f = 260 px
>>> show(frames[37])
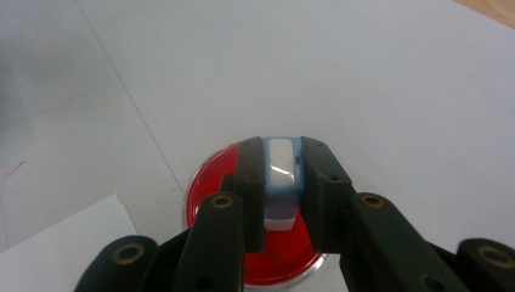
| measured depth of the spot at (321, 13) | 9.6 in |
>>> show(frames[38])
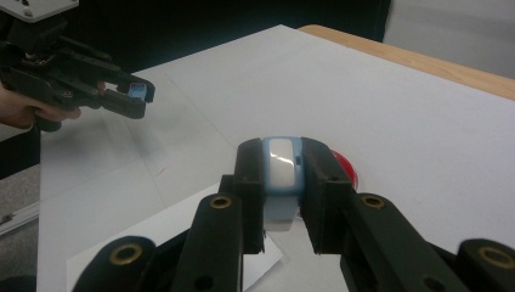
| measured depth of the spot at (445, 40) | 56.4 in |
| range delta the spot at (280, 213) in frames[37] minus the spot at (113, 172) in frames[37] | -2.6 in |
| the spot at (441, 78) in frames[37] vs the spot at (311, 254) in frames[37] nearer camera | The spot at (311, 254) in frames[37] |
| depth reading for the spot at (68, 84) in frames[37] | 8.0 in |
